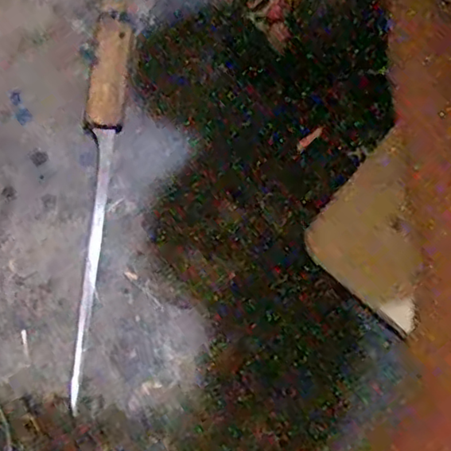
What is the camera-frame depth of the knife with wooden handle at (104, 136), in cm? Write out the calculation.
Opposite edges: (120, 11), (71, 410)
Real size across the line of sight ~ 34.1 cm
Size in pixels = sqrt((120 - 71)**2 + (410 - 11)**2) = 402 px
Focal length ~ 620 px
Depth = focal length * real size / size in pixels = 620 * 34.1 / 402 = 52.6 cm
